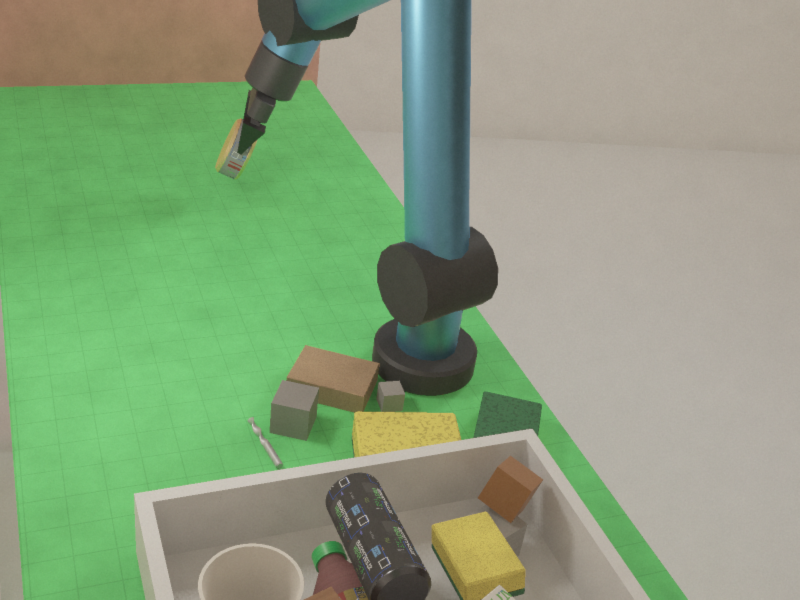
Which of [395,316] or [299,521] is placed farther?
[395,316]

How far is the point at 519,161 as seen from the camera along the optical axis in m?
3.806

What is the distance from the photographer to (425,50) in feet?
3.354

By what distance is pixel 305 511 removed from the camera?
3.155 feet

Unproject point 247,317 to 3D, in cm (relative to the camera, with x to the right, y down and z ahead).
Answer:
(-19.3, 2.2, 126.7)

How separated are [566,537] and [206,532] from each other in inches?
13.38

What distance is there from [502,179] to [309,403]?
105.58 inches

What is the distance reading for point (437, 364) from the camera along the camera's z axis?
3.847 ft

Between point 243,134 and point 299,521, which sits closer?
point 299,521

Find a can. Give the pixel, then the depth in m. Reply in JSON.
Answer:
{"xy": [376, 540], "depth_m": 0.831}

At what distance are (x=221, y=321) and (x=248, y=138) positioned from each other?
0.289m

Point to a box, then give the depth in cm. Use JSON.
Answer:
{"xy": [336, 377], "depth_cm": 114.2}

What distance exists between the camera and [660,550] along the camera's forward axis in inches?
86.42

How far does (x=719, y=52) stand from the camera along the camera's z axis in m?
3.884

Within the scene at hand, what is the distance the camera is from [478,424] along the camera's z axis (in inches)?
43.26

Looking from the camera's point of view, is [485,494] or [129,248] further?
[129,248]

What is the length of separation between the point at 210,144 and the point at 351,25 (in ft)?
1.318

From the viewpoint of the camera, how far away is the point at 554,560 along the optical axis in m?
0.981

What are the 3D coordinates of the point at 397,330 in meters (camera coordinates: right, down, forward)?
(-0.003, 0.036, 1.196)
